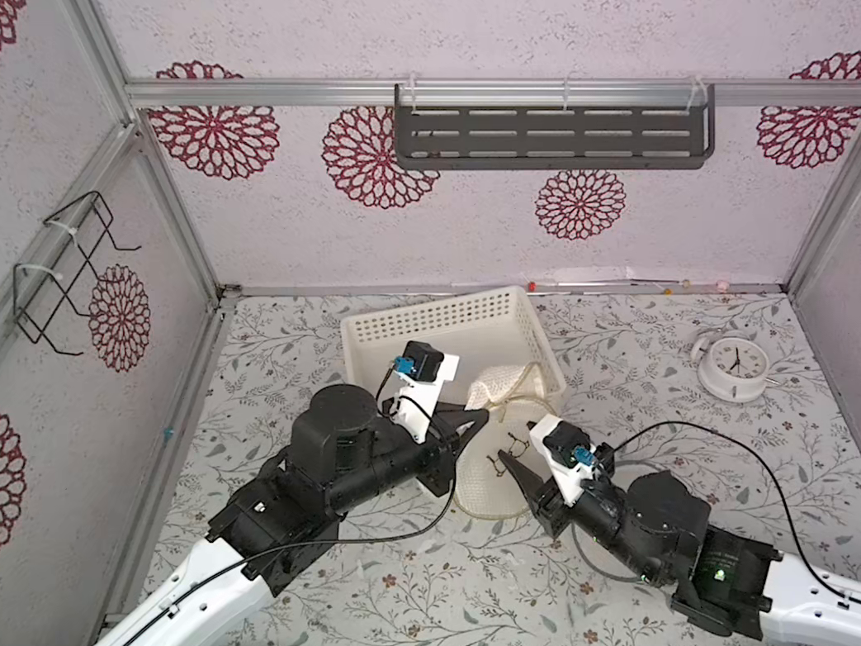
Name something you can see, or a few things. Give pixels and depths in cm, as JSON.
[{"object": "white round alarm clock", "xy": [732, 369], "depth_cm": 105.9}]
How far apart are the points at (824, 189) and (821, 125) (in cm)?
13.2
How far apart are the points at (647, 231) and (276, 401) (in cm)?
76.5
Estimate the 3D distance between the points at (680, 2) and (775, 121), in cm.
27.9
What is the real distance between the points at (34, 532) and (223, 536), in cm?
47.0
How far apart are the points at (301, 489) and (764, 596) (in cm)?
40.6
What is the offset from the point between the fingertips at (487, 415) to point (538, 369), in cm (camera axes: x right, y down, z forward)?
6.2, -4.9, 5.1
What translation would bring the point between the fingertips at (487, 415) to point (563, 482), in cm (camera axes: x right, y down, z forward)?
7.2, 5.5, -8.6
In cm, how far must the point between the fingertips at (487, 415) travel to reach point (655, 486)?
21.0
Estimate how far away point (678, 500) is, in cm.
52.5
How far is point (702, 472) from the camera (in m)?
0.983
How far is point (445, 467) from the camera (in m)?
0.589
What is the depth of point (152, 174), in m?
1.031
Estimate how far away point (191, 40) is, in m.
0.902
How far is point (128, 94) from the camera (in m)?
0.931
